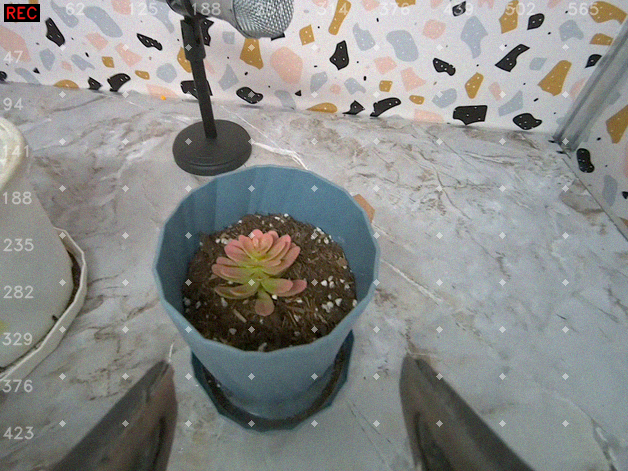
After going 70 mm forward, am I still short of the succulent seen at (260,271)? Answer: yep
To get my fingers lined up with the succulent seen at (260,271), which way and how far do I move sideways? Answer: About 23 mm left, I think.
